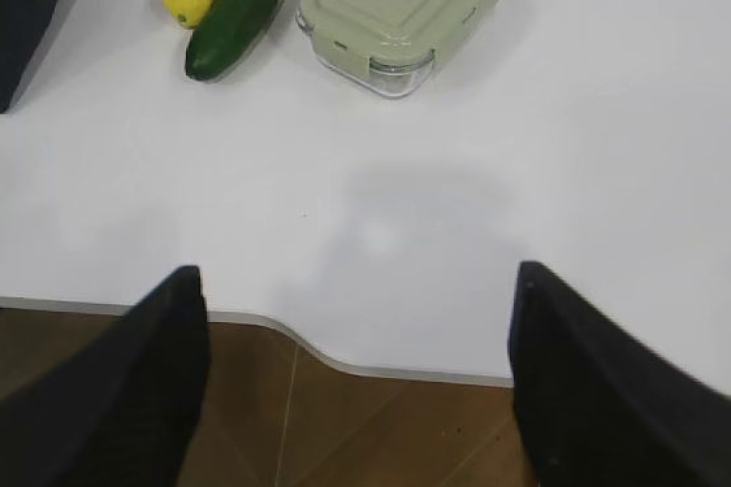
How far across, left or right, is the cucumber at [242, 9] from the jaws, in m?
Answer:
0.074 metres to the left
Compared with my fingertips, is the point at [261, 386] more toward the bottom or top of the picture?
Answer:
bottom
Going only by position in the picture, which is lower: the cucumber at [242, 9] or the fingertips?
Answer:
the fingertips
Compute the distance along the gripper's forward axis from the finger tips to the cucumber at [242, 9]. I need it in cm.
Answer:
about 36.5 centimetres
